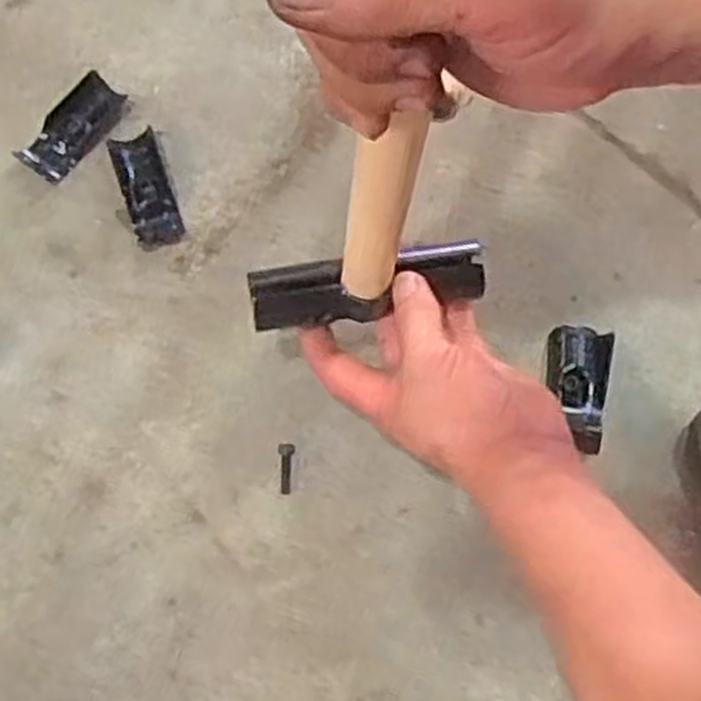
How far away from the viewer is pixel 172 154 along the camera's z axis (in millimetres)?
592

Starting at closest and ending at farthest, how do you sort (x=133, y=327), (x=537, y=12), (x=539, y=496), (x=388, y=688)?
(x=537, y=12) → (x=539, y=496) → (x=388, y=688) → (x=133, y=327)

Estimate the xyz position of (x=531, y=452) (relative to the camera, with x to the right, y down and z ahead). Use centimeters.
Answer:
(8.4, 4.7, 41.0)

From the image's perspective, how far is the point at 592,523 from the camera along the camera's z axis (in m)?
0.384

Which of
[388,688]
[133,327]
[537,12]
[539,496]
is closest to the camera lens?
[537,12]

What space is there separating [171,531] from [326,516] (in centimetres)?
9.4

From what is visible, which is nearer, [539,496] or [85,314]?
[539,496]

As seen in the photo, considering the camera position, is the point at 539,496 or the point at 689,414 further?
the point at 689,414

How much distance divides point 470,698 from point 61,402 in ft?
1.004

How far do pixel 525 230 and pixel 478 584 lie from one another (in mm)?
234

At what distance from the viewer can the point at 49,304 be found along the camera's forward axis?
562 mm

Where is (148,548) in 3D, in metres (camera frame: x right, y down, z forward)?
(-0.122, 0.119, 0.523)

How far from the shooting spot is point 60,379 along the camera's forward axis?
550 millimetres

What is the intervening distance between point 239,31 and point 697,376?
392mm

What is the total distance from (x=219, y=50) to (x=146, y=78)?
2.18 inches

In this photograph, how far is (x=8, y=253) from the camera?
22.51 inches

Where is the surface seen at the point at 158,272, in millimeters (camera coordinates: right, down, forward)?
(-127, -51, 574)

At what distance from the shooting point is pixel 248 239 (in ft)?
1.909

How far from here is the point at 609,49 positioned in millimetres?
250

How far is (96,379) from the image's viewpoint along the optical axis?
552 mm

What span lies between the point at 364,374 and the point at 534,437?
10.1cm

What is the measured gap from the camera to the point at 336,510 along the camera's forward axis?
536 millimetres
